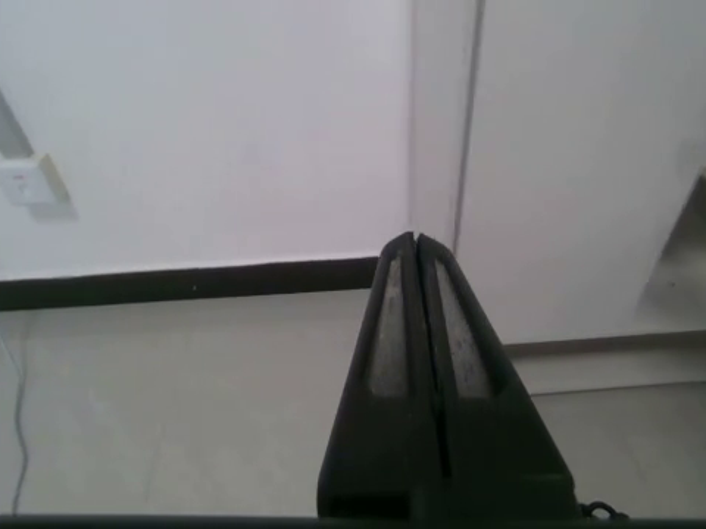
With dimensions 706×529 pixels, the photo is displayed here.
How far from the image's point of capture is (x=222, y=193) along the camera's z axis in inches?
25.46

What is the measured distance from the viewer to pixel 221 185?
2.098ft

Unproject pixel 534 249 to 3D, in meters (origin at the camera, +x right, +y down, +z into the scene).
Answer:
(0.172, -0.015, 0.446)

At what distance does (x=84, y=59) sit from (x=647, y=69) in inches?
21.96

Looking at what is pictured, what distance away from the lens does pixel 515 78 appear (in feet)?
1.111

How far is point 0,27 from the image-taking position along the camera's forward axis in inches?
20.47

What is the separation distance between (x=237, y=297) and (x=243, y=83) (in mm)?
323

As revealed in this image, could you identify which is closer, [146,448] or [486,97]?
[486,97]

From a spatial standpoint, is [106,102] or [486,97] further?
[106,102]

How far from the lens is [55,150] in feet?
1.971

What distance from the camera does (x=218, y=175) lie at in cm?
63.1

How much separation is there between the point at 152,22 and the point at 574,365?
662 millimetres

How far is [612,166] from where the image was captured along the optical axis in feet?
1.292

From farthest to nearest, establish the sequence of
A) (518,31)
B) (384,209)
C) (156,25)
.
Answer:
(384,209) > (156,25) > (518,31)

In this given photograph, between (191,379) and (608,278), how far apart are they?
1.750 feet

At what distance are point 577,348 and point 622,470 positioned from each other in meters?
0.158

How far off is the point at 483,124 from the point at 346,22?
257mm

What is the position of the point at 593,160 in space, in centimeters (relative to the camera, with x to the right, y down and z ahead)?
(20.0, -8.6, 38.8)

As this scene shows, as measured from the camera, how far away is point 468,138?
36.6 cm

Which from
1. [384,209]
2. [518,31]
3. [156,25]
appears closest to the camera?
[518,31]

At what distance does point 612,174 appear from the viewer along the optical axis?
398mm

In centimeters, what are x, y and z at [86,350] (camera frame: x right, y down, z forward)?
(-38.2, 12.3, 69.5)

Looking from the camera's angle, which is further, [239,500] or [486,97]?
[239,500]
